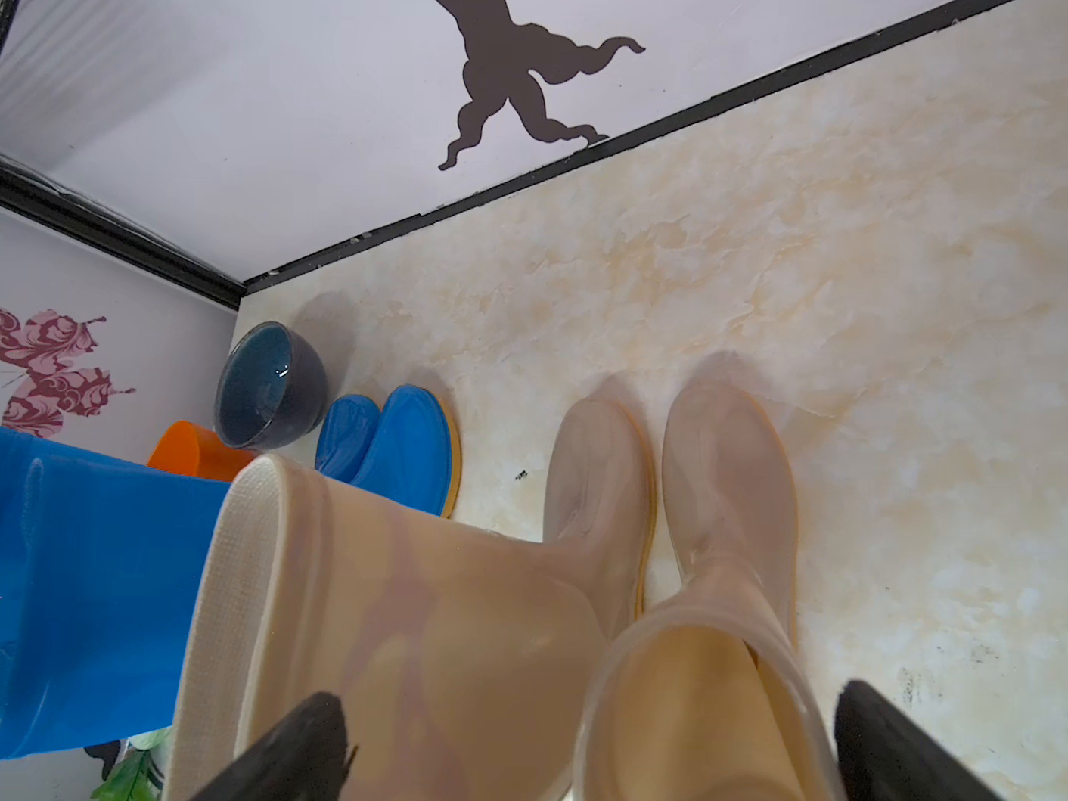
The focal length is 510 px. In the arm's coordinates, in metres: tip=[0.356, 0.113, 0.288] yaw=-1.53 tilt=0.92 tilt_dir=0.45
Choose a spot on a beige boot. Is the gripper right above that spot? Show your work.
Beige boot: pixel (454, 626)
Where the gripper would land: (792, 657)
Gap right in the image ≈ -0.107 m
Gap up in the image ≈ 0.014 m
Image right, in the arm's axes = (cos(yaw), sin(yaw)) = (cos(-1.53), sin(-1.53)) = (0.041, -0.999)
Image up, in the arm's axes = (-sin(yaw), cos(yaw)) = (0.999, 0.041)
Move = gap right × image right + gap up × image up = -0.107 × (0.041, -0.999) + 0.014 × (0.999, 0.041) = (0.010, 0.107) m
Goal = tip + move = (0.356, 0.113) + (0.010, 0.107) = (0.366, 0.220) m
Length of the move = √(0.010² + 0.107²) = 0.107 m
Lined up (within 0.02 m)? 0.107 ≥ 0.02, so no
